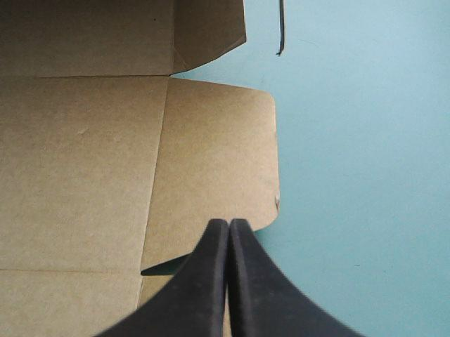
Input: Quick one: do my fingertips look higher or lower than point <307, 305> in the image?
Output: higher
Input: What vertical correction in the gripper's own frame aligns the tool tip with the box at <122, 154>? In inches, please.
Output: down by 1.6 in
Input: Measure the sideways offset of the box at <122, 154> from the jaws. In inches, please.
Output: left by 3.7 in
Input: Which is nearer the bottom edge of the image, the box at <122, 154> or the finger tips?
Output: the finger tips
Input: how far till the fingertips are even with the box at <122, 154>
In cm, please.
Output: 18.9 cm
